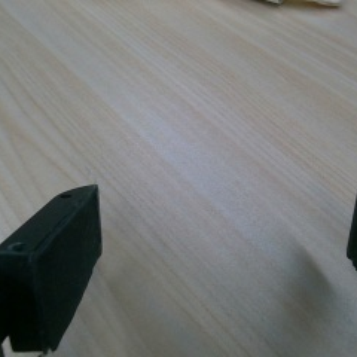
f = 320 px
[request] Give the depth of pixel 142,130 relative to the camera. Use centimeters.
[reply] Approx. 13.9 cm.
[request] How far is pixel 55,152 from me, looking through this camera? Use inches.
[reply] Approx. 5.3 in.
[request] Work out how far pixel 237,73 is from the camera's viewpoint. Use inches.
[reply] Approx. 6.1 in.
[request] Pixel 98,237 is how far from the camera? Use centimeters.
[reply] Approx. 9.8 cm.
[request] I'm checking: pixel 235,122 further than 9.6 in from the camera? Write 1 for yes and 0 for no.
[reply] 0
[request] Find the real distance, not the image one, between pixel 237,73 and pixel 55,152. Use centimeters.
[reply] Approx. 9.1 cm.
